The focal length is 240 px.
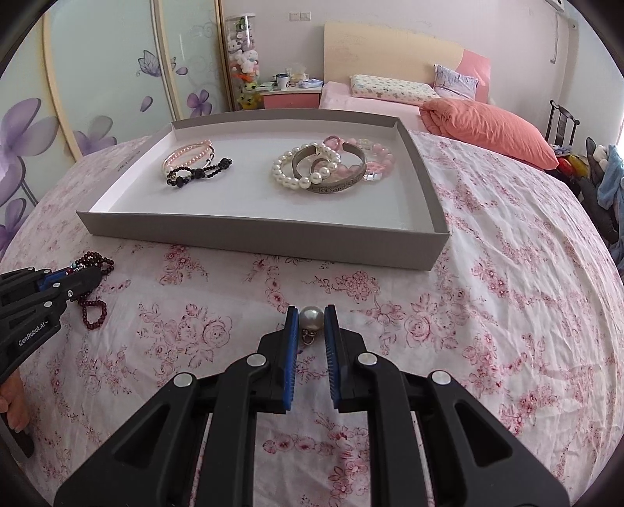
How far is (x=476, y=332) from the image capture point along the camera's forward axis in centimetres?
11.5

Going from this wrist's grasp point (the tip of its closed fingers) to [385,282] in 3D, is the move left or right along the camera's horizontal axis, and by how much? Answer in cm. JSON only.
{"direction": "right", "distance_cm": 4.4}

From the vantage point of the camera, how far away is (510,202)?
0.656 ft

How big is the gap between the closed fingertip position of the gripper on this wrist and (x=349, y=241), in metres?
0.047

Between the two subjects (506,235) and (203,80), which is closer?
(506,235)

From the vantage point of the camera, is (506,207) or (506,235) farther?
(506,207)

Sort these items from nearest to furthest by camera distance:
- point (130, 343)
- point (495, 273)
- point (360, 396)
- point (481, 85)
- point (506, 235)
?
point (360, 396), point (130, 343), point (495, 273), point (506, 235), point (481, 85)

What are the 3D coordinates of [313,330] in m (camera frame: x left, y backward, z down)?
(-0.001, -0.121, 0.040)

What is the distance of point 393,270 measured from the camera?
0.148 metres

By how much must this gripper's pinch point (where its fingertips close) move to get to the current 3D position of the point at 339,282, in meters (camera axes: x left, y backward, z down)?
(-0.015, -0.014, -0.019)

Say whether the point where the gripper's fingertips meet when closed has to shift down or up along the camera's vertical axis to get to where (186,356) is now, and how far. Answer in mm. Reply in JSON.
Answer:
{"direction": "down", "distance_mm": 21}

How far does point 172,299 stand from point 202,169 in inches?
5.83

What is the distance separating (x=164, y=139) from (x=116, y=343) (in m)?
0.290

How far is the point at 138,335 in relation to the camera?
0.387 ft

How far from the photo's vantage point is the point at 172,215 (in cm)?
13.5

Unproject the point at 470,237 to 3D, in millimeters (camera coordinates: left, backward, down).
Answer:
(-127, -164, -12)

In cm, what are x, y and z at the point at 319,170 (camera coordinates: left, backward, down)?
(-0.6, -18.9, -6.7)

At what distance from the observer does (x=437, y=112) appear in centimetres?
92.7

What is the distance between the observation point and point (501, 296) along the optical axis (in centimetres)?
12.9

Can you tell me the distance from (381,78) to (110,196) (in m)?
1.929

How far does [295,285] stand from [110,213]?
0.163 metres

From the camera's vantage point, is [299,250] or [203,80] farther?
[203,80]

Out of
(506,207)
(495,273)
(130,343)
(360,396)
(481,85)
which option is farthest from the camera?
(481,85)

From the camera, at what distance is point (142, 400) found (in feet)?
0.301

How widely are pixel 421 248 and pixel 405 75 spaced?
2.103 meters

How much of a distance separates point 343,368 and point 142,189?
0.276 metres

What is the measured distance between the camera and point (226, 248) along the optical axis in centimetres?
15.4
